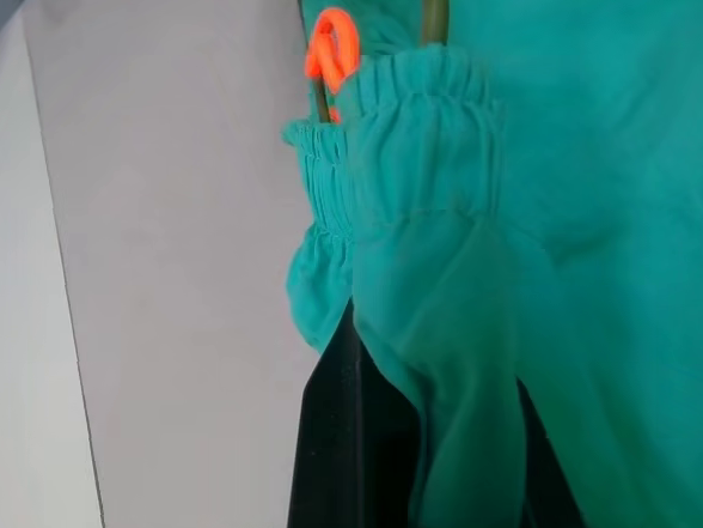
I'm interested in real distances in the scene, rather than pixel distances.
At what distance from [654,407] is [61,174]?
1.344 ft

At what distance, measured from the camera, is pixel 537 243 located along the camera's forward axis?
139mm

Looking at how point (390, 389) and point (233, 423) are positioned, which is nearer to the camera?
point (390, 389)

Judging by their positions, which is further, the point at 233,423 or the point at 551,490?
the point at 233,423

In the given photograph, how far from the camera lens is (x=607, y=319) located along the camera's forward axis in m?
0.128

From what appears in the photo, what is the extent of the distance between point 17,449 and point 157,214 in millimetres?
178

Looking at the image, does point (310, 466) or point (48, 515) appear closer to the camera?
point (310, 466)

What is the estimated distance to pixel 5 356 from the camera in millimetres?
333

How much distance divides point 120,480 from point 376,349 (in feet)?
0.785

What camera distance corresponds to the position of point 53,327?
31.2 cm

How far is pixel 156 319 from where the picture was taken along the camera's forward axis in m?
0.260

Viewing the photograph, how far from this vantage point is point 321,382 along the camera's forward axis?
67mm

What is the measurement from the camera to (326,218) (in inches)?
4.35

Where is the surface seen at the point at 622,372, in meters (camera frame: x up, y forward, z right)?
(-0.029, 0.122, 0.071)

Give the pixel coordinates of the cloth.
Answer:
(446, 326)

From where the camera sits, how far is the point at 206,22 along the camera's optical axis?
1.042 ft

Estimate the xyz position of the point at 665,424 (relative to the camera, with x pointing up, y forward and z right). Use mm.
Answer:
(-40, 113, 77)

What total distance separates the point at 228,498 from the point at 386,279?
181mm
